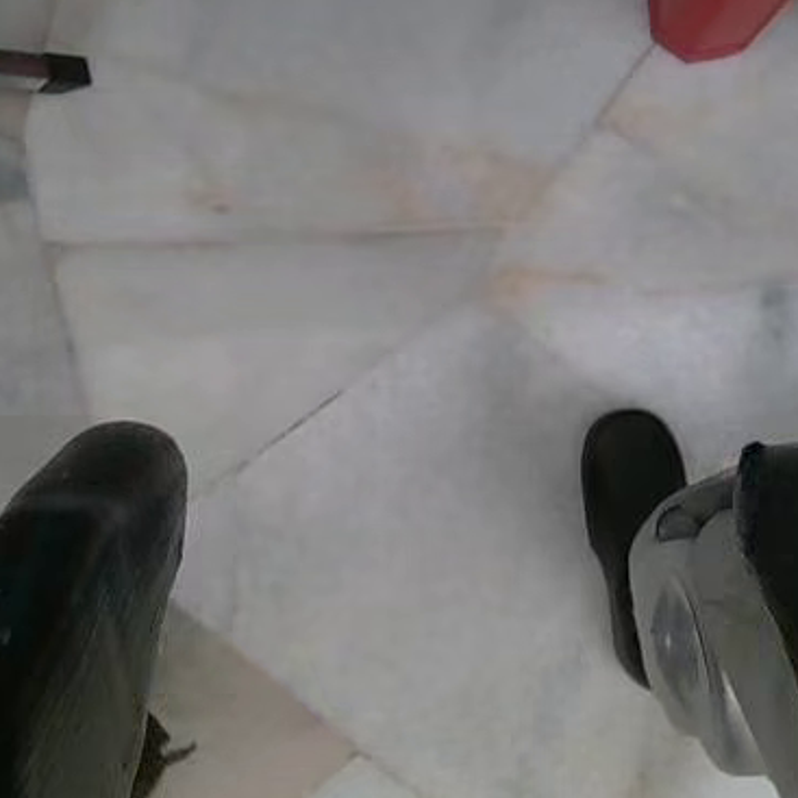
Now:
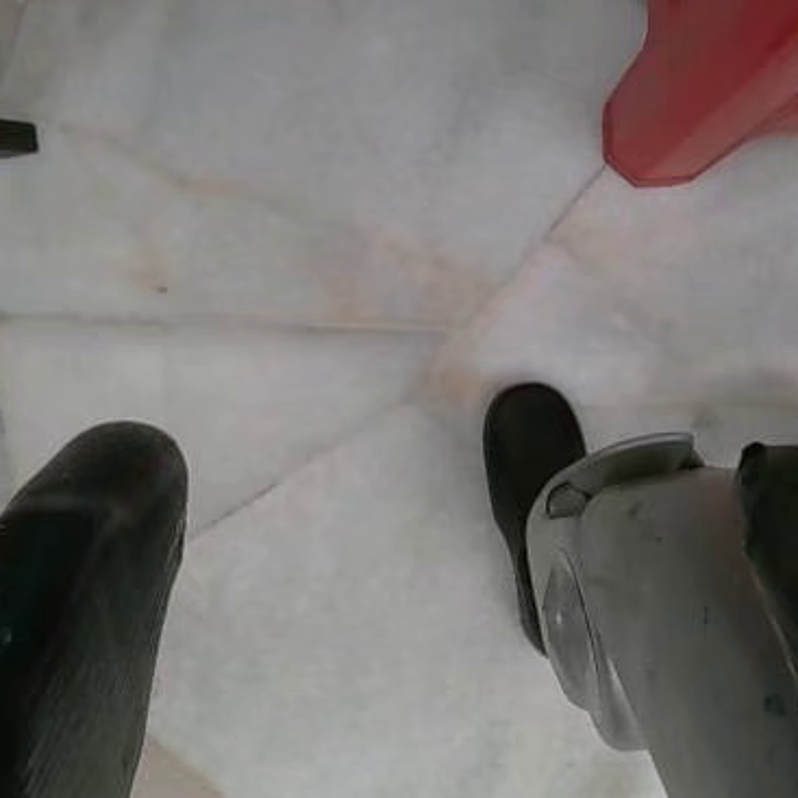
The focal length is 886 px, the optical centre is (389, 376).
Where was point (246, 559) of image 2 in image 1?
[317, 469]
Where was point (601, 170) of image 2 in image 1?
[649, 49]
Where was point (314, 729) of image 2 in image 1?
[394, 635]
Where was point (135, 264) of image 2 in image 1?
[191, 185]
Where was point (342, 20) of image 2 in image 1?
out of view
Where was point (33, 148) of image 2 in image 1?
[87, 81]
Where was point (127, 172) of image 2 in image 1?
[177, 96]
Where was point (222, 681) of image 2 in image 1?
[301, 592]
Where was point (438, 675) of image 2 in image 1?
[516, 574]
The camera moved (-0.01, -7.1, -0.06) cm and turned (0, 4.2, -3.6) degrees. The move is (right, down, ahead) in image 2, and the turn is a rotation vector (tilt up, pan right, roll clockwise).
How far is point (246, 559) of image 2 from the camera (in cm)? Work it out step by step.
Same point in image 1: (317, 469)
Lens distortion: small
Corrected for the turn = (317, 469) rotated by (0, -4.2, 3.6) degrees = (245, 463)
Disparity in y = 463 − 559 = -96 px
Pixels from centre = 463 − 376 = 87 px
Depth = (focal length × move down − pixels from centre × move ahead) / disparity = (886 × (-7.1) − 87 × (-0.06)) / (-96) = (-6290.6 − (-5.22)) / (-96) = -6285.38 / (-96) = 65.5 cm
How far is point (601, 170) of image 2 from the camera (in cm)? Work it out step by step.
Same point in image 1: (649, 49)
Lens distortion: small
Corrected for the turn = (649, 49) rotated by (0, -4.2, 3.6) degrees = (599, 70)
Disparity in y = 70 − 170 = -100 px
Pixels from centre = 70 − 376 = -306 px
Depth = (focal length × move down − pixels from centre × move ahead) / disparity = (886 × (-7.1) − (-306) × (-0.06)) / (-100) = (-6290.6 − 18.36) / (-100) = -6308.96 / (-100) = 63.1 cm
